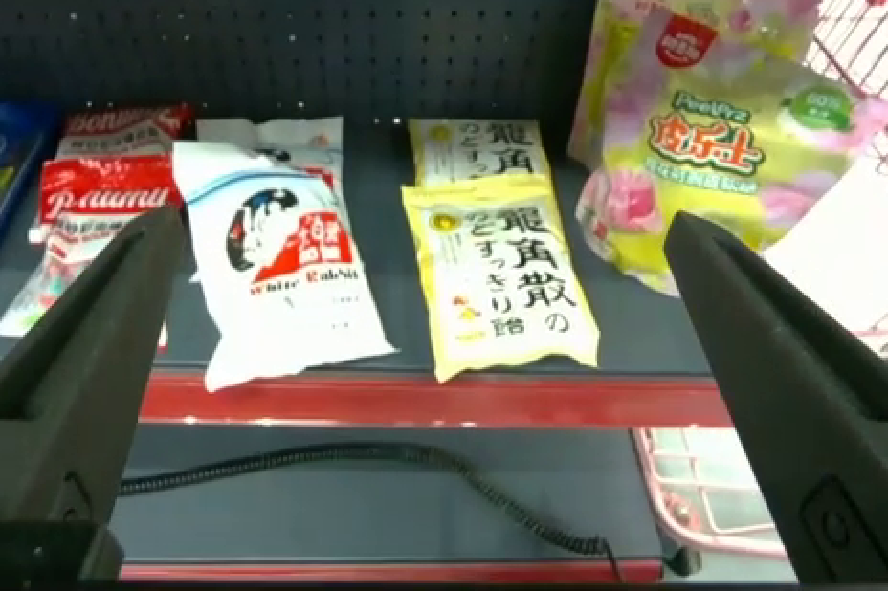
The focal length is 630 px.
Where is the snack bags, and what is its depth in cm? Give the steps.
Position in the image: (288, 247)
Opposite edges: (196, 266), (351, 234)
Size in pixels = sqrt((351 - 196)^2 + (266 - 234)^2) = 158 px
True size: about 11.5 cm
Distance from the camera = focal length * true size / size in pixels = 630 * 11.5 / 158 = 45.9 cm
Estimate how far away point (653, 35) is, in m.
0.436
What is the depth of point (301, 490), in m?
0.738
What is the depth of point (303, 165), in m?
0.534
